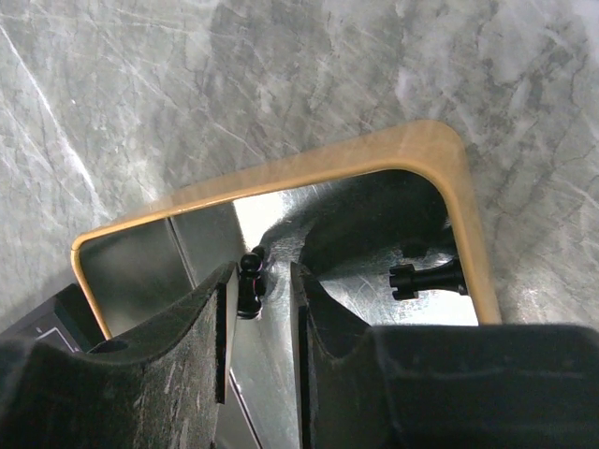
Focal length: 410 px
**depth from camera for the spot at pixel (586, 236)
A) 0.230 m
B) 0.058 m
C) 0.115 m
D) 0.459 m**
C) 0.115 m

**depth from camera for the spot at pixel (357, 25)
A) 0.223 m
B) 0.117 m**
B) 0.117 m

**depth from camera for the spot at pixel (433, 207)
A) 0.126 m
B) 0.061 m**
A) 0.126 m

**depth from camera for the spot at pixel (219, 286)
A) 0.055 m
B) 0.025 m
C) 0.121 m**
C) 0.121 m

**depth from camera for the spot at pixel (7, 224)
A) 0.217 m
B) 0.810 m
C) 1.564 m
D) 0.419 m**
A) 0.217 m

